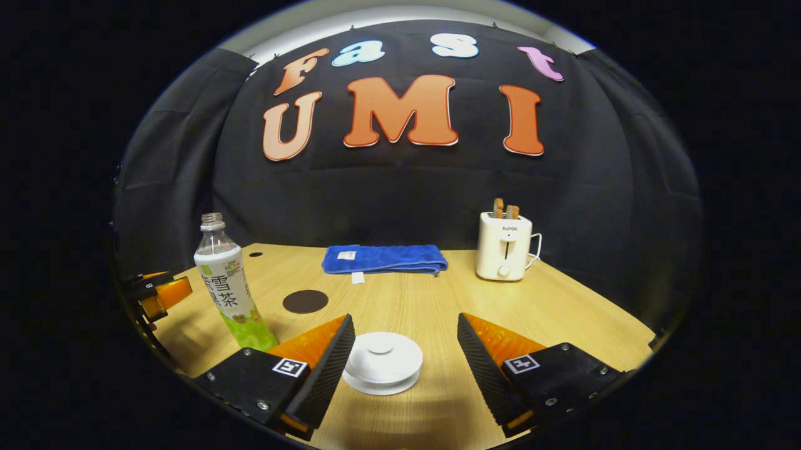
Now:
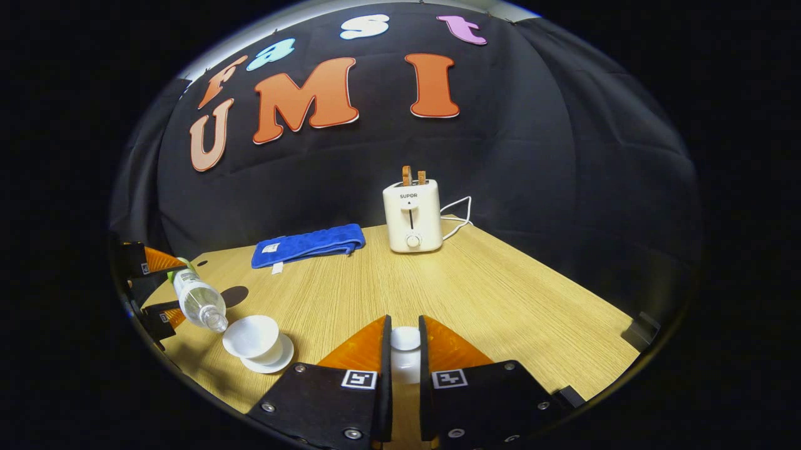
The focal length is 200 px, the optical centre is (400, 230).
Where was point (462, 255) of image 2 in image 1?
[541, 287]
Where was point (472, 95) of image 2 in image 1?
[553, 135]
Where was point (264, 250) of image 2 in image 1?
[339, 256]
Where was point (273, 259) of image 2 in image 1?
[351, 268]
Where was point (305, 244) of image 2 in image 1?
[388, 258]
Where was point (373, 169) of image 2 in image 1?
[461, 195]
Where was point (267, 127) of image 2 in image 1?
[361, 132]
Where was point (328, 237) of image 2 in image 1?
[412, 254]
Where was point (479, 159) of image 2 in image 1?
[553, 198]
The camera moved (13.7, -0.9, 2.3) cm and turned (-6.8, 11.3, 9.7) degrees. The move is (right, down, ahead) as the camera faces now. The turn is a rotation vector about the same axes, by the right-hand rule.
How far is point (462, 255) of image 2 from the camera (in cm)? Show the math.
In image 1: (541, 287)
Lens distortion: too large to triangulate
Depth: about 41.1 cm
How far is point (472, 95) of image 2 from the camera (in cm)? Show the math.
In image 1: (553, 135)
Lens distortion: too large to triangulate
Depth: about 50.5 cm
